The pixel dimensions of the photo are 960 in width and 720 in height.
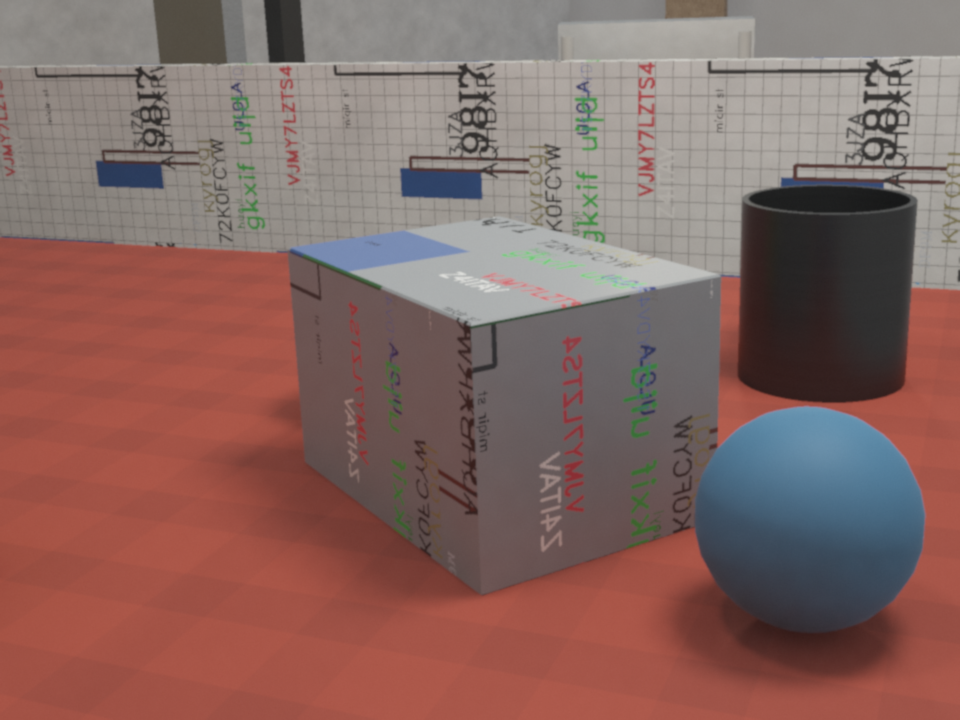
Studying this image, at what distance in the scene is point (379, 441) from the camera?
448 mm

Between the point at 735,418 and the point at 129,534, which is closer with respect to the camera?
the point at 129,534

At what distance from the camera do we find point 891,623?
37.6 centimetres

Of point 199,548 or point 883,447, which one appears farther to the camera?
point 199,548

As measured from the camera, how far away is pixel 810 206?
0.615 meters

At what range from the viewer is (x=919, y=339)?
2.151ft

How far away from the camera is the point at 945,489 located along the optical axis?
47.0 cm

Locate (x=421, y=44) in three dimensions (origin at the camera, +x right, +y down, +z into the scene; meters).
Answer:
(-0.187, -1.010, 3.967)

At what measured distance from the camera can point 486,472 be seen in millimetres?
390

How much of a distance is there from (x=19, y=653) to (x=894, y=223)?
39.4 cm

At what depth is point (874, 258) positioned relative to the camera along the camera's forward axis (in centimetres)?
54.8

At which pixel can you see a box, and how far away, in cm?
[508, 391], 38.7 cm

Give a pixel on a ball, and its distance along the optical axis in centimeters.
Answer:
(809, 519), 33.9 centimeters

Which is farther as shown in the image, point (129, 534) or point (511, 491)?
point (129, 534)

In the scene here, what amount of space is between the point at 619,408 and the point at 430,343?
6.7 cm

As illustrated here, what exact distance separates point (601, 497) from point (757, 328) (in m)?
0.192

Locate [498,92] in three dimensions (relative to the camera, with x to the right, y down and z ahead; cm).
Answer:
(1.6, -22.8, 105.8)

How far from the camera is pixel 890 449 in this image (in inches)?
13.99

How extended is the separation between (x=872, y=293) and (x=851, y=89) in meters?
0.450
